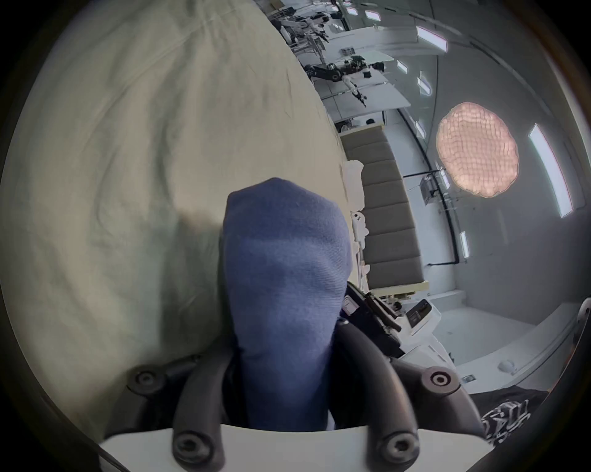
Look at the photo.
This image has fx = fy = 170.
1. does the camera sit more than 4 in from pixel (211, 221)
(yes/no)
no
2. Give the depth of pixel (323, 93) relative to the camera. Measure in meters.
2.827 m
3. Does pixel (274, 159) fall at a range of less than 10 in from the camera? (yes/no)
yes
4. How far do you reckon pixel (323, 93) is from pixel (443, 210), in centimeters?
528.8 cm
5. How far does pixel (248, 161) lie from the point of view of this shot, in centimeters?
10.9 cm
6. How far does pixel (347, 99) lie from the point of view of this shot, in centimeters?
248.3 cm
